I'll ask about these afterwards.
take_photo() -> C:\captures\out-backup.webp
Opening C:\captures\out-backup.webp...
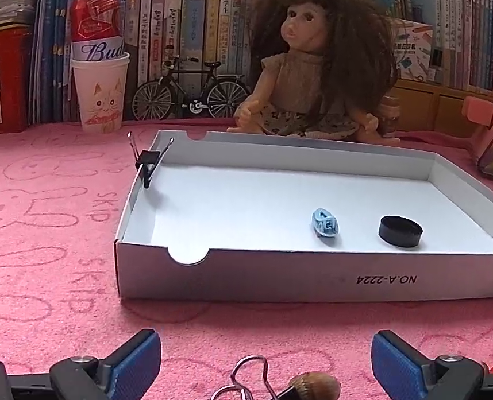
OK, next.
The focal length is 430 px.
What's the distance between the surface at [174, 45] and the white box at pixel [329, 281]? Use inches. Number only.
18.8
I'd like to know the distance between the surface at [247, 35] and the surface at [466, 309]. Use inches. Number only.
19.6
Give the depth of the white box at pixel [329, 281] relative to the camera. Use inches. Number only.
8.9
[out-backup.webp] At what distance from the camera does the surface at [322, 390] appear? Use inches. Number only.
6.1
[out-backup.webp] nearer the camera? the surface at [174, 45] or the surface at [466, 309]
surface at [466, 309]
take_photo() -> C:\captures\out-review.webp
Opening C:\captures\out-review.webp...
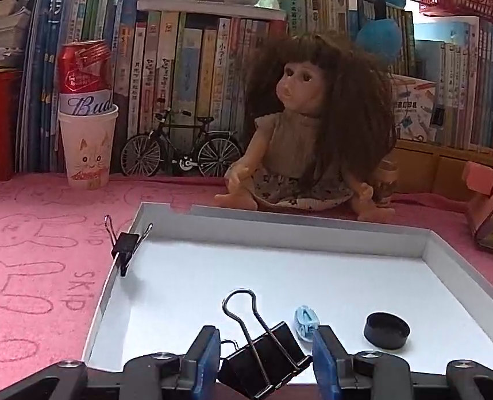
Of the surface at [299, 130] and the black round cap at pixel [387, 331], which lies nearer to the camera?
black round cap at pixel [387, 331]
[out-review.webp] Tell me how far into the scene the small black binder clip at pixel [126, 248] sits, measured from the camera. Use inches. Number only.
11.9
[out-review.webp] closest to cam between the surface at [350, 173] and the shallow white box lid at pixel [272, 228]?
shallow white box lid at pixel [272, 228]
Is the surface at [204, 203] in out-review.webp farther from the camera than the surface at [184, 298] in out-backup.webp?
yes
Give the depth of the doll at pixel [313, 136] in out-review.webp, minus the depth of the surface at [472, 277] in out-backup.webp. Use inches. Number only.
10.9
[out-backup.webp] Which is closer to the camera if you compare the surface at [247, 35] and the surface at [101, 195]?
surface at [101, 195]
